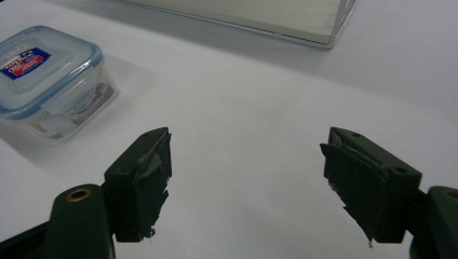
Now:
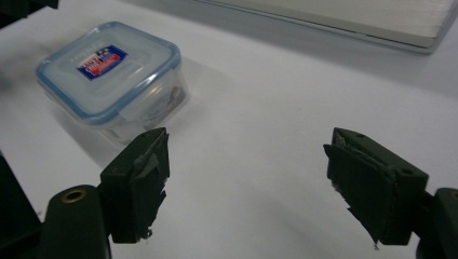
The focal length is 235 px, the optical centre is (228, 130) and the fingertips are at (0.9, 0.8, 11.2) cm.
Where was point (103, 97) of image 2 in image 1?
[24, 94]
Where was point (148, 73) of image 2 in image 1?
[70, 71]
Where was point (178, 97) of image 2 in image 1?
[106, 93]
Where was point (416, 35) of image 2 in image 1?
[317, 33]
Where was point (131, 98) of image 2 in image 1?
[53, 94]
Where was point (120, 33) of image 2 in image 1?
[45, 36]
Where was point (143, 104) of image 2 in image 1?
[66, 99]
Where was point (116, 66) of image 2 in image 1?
[39, 66]
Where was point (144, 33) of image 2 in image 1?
[68, 36]
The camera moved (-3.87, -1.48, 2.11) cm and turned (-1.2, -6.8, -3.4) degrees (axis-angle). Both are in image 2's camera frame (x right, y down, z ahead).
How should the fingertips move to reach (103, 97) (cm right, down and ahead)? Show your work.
In image 1: (24, 94)
Lens distortion: small
Corrected for the turn = (24, 94) rotated by (1.2, 6.8, 3.4) degrees = (70, 82)
Disparity in x = 70 - 103 = -33 px
Pixels from centre = 70 - 228 = -158 px
Depth = (focal length × move right - pixels from centre × move ahead) / disparity = (235 × (-3.87) - (-158) × 2.11) / (-33) = (-909.45 - (-333.38)) / (-33) = -576.07 / (-33) = 17.5 cm
Right of the camera = (x - centre x) × depth / focal length = (103 - 228) × 17.5 / 235 = -9.3 cm
Down from the camera = (y - centre y) × depth / focal length = (97 - 130) × 17.5 / 235 = -2.5 cm
From the fingertips = (right, down, depth) - fingertips = (-9.3, -2.5, 17.5) - (0.9, 0.8, 11.2) = (-10.2, -3.3, 6.3) cm
Between the fingers? no
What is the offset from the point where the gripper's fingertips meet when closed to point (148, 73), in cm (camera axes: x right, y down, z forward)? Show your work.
In image 1: (70, 71)
Lens distortion: small
Corrected for the turn = (70, 71) rotated by (1.2, 6.8, 3.4) degrees = (110, 62)
Disparity in x = 110 - 148 = -38 px
Pixels from centre = 110 - 228 = -118 px
Depth = (focal length × move right - pixels from centre × move ahead) / disparity = (235 × (-3.87) - (-118) × 2.11) / (-38) = (-909.45 - (-248.98)) / (-38) = -660.47 / (-38) = 17.4 cm
Right of the camera = (x - centre x) × depth / focal length = (148 - 228) × 17.4 / 235 = -5.9 cm
Down from the camera = (y - centre y) × depth / focal length = (73 - 130) × 17.4 / 235 = -4.2 cm
From the fingertips = (right, down, depth) - fingertips = (-5.9, -4.2, 17.4) - (0.9, 0.8, 11.2) = (-6.8, -5.0, 6.2) cm
Between the fingers? no
